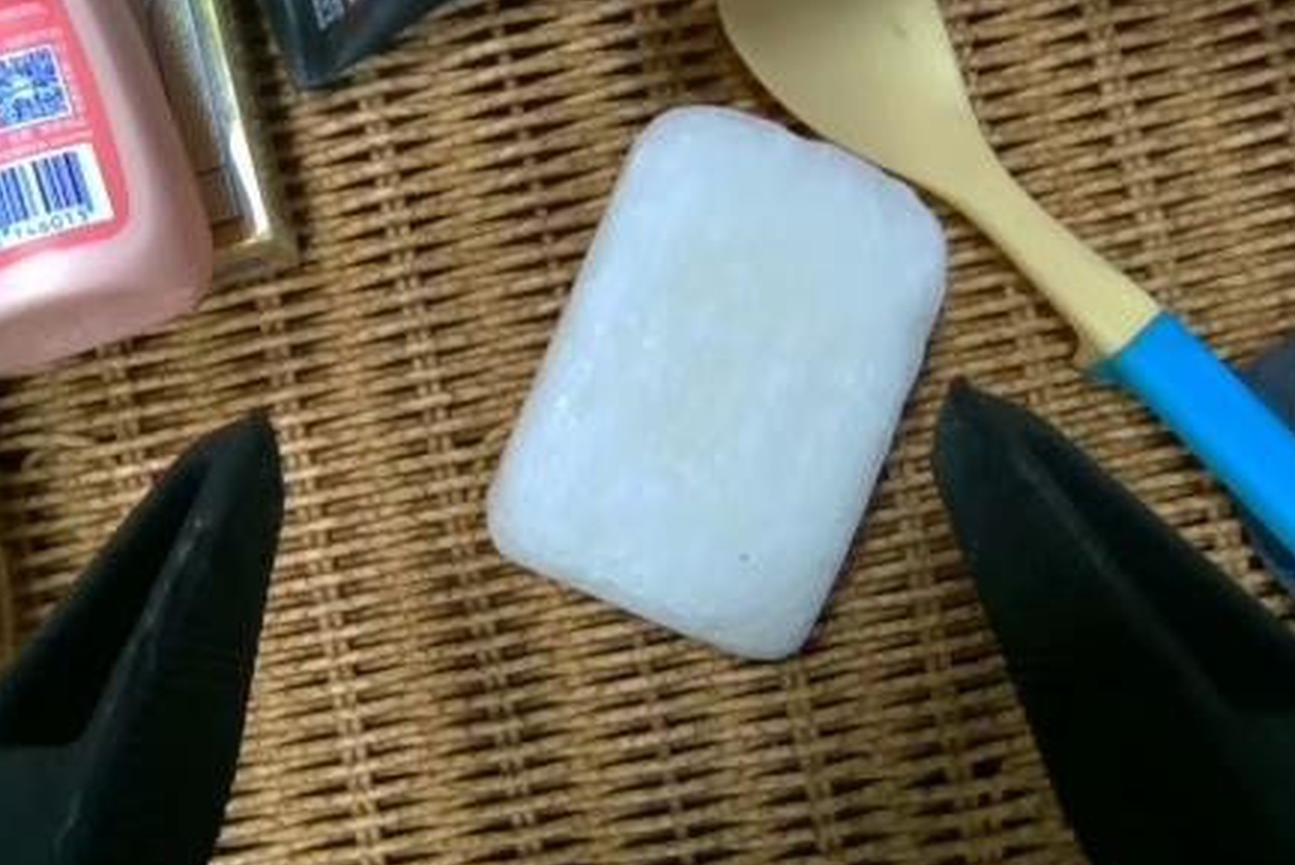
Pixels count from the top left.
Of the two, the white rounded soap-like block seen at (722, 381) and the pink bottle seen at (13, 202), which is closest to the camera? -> pink bottle
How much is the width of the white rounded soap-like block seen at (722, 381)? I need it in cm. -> 5.9
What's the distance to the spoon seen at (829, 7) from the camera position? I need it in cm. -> 18.2
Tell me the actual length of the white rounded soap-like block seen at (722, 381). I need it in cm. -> 8.3
